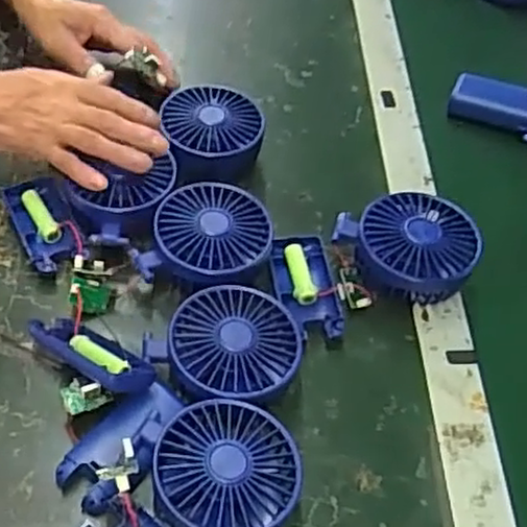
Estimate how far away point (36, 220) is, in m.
0.58
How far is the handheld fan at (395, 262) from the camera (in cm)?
55.1
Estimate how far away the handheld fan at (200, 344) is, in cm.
49.6
